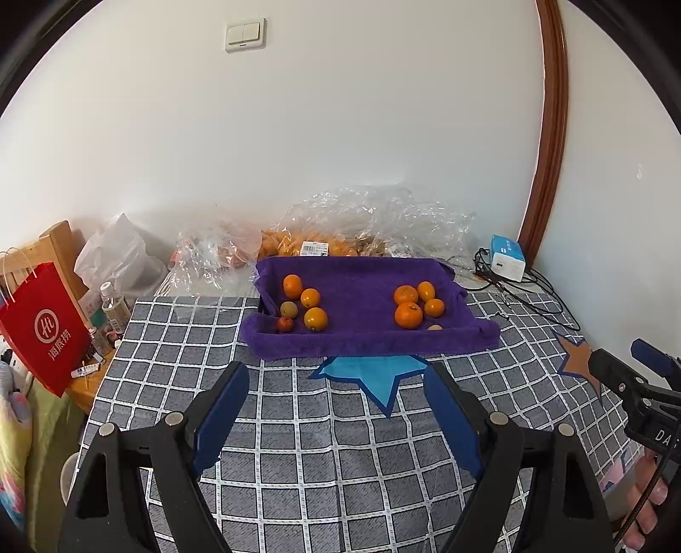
- So how far away from us is the point at (516, 219) in this picture? Answer in a sentence.
- The depth is 62.2 centimetres.
- How far back from the lens is the point at (369, 346)? Tell me briefly.
- 33.6 centimetres or so.
- Tell me the distance from the camera to the point at (445, 111). Answer in a sentence.
- The camera is 45.7 centimetres from the point at (445, 111).
- How far is it from the point at (516, 219) over to the point at (299, 250)? Tell me briefly.
- About 64.2 centimetres apart.
- what is distance of the point at (299, 250) to the camera
Tell me briefly.
- Roughly 53.4 centimetres from the viewpoint.
